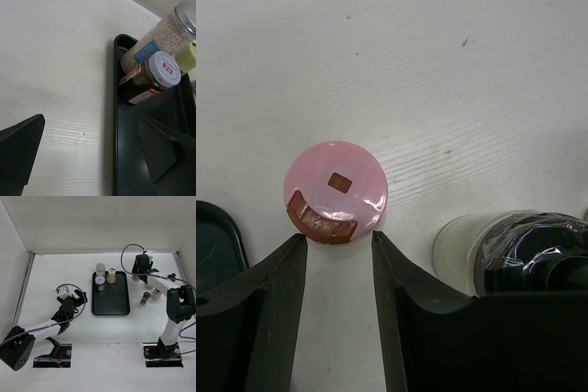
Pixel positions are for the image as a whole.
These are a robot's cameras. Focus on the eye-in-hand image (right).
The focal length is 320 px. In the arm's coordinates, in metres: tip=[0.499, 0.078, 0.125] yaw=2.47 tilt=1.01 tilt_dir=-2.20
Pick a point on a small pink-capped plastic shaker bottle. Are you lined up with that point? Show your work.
Small pink-capped plastic shaker bottle: pixel (335, 192)
Spot straight below the gripper: (338, 240)
Offset right in the image ≈ 0.000 m
Offset up in the image ≈ 0.021 m
Image right, in the arm's axes = (cos(yaw), sin(yaw)) = (cos(2.47), sin(2.47)) = (-0.783, 0.622)
Image up, in the arm's axes = (-sin(yaw), cos(yaw)) = (-0.622, -0.783)
Move = offset right * image right + offset up * image up = 0.000 * (-0.783, 0.622) + 0.021 * (-0.622, -0.783) = (-0.013, -0.016) m
Goal = tip + move = (0.499, 0.078) + (-0.013, -0.016) = (0.486, 0.062) m
Distance to move = sqrt((-0.013)^2 + (-0.016)^2) = 0.021 m
Lined up (within 0.02 m)? 0.021 >= 0.02, so no
